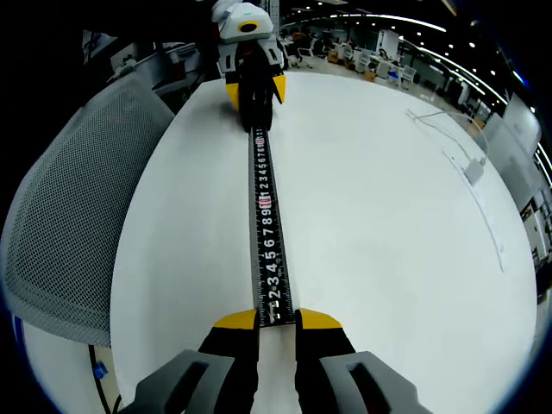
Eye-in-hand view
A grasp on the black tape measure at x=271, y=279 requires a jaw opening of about 25 mm.
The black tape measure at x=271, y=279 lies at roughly 127 mm from the camera.
